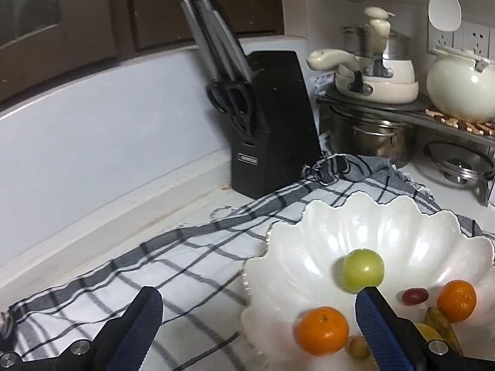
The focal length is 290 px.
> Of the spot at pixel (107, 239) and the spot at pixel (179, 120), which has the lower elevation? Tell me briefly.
It's the spot at pixel (107, 239).
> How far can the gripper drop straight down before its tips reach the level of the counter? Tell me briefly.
The drop is 6.3 inches.
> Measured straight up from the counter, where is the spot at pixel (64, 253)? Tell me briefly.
Its height is 1.2 inches.
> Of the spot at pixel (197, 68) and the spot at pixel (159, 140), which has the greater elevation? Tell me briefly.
It's the spot at pixel (197, 68).
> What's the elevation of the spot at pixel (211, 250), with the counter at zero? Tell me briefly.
It's 0.0 inches up.
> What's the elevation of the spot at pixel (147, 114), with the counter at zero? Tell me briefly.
Its height is 6.5 inches.
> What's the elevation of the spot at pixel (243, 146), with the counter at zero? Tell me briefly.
Its height is 3.3 inches.
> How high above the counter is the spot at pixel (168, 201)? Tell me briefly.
Its height is 0.8 inches.
